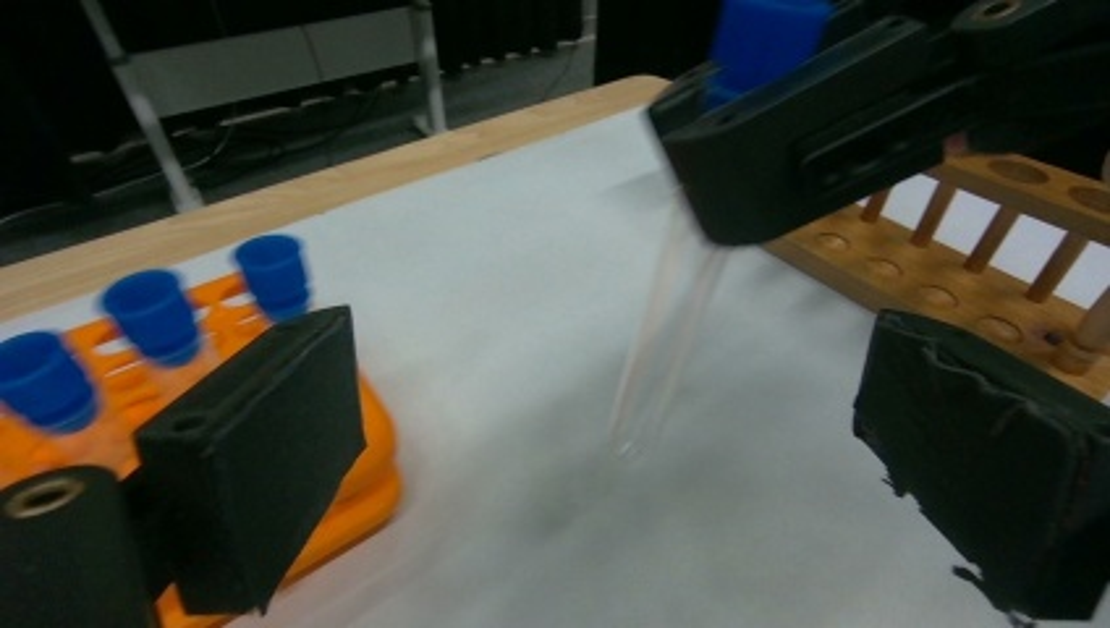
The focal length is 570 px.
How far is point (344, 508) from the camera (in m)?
0.19
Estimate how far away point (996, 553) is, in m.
0.06
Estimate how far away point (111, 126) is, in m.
1.70
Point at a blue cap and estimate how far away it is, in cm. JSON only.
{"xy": [48, 393], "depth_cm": 11.5}
